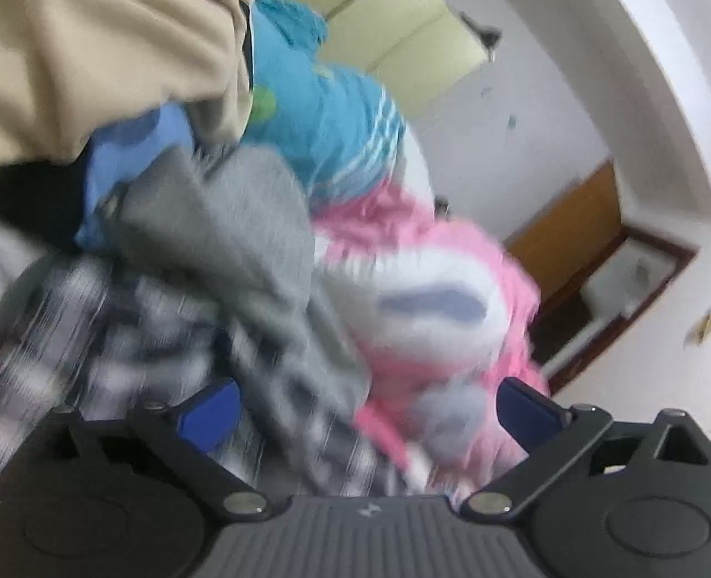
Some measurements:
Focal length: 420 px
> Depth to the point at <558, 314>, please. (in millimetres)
I'd estimate 3038 millimetres.
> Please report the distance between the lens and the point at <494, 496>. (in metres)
Maybe 0.061 metres.
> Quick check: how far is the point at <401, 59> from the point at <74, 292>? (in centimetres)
About 214.6 centimetres apart.
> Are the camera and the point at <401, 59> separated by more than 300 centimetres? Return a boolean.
false
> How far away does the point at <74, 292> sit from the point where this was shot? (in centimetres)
Estimated at 20.3 centimetres.
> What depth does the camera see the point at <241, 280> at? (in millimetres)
It's about 299 millimetres away.
